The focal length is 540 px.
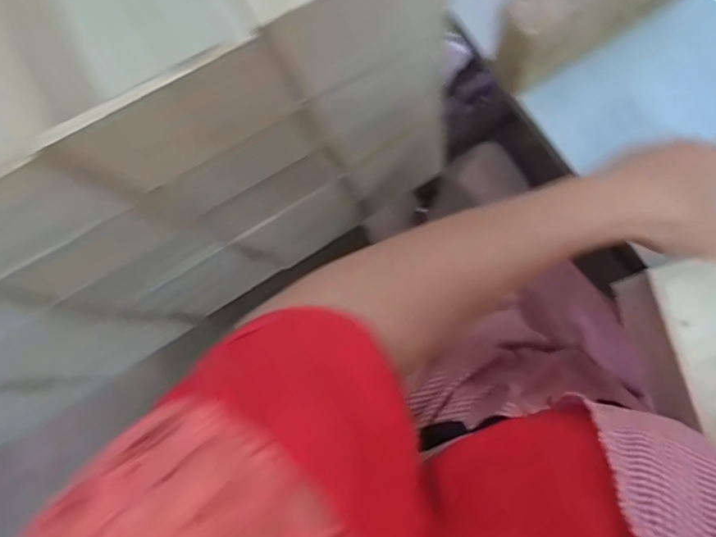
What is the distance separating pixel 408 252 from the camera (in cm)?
29.4

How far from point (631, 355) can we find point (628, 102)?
0.878 feet

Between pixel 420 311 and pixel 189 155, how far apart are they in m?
0.191

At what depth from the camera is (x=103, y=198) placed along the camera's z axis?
14.94 inches

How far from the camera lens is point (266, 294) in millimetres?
793

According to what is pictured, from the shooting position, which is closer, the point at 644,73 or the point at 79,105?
the point at 79,105

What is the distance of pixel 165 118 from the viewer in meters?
0.347

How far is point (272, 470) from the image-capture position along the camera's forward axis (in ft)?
0.538

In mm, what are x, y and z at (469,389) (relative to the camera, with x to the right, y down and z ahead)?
(96, 100, 454)

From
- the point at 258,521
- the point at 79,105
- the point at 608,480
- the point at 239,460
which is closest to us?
the point at 258,521

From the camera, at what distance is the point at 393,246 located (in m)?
0.296

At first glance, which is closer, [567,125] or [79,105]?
[79,105]

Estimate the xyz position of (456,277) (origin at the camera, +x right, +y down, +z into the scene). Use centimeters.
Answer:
(5.5, 0.5, 29.4)

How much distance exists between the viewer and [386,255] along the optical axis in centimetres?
29.5

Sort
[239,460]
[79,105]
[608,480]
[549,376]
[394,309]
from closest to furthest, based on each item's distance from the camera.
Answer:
1. [239,460]
2. [608,480]
3. [394,309]
4. [79,105]
5. [549,376]

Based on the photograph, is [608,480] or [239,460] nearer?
[239,460]

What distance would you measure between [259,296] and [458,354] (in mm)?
374

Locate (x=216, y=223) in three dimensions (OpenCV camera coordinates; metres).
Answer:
(-0.124, -0.043, 0.513)

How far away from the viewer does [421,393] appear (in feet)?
1.510

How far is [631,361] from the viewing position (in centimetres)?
54.4

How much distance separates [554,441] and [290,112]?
27.9cm

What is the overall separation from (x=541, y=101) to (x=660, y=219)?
0.861 ft

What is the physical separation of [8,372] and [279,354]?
468 mm
